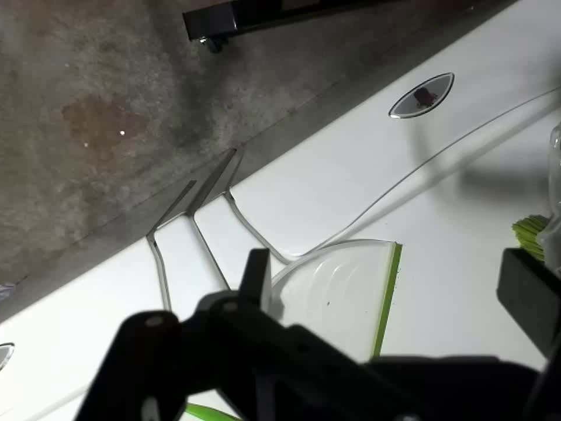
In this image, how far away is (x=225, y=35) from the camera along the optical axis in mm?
1295

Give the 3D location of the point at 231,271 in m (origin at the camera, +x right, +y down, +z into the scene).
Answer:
(-0.065, 0.080, 0.570)

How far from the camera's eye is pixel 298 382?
83 mm

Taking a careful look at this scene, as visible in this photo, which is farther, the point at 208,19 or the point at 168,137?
the point at 168,137

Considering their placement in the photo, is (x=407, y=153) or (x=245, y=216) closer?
(x=407, y=153)

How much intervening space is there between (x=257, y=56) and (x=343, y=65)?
275 millimetres

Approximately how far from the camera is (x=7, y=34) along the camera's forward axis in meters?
1.367

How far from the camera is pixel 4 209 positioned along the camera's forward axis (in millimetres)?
1478

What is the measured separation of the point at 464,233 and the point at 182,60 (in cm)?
112.1

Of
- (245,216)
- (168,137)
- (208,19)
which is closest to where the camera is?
(245,216)

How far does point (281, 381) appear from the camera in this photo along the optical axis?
0.088 meters

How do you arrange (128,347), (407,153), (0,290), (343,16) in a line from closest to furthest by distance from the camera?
(128,347) < (407,153) < (343,16) < (0,290)

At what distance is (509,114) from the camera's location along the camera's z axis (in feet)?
1.708

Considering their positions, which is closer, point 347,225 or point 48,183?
point 347,225

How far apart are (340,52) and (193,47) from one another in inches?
18.19

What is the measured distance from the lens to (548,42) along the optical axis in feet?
1.703

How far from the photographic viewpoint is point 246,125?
1409 millimetres

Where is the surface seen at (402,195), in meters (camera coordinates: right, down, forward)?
(0.156, -0.019, 0.539)

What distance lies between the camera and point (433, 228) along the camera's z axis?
0.535 metres

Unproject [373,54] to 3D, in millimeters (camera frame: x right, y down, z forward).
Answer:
(298, -496, 1353)

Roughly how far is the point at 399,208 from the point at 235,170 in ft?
0.975

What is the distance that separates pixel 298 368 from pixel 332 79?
54.06 inches

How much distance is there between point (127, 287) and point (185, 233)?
107mm
